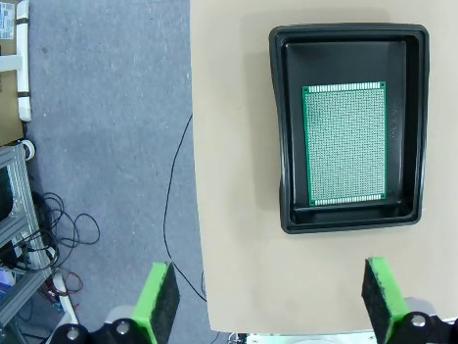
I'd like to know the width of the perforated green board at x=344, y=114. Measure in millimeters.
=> ~79 millimeters.
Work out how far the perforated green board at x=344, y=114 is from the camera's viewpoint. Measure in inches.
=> ~12.8 inches.
